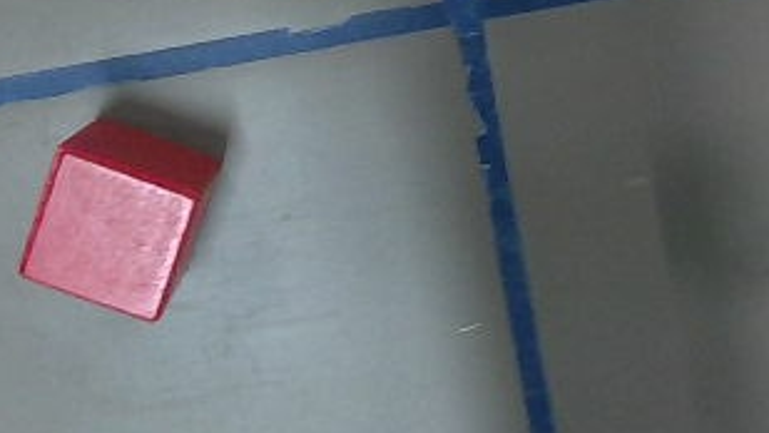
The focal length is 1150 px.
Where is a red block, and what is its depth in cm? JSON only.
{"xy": [125, 190], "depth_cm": 37.6}
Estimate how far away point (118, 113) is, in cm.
42.2
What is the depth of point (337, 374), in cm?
44.0
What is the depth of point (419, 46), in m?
0.41
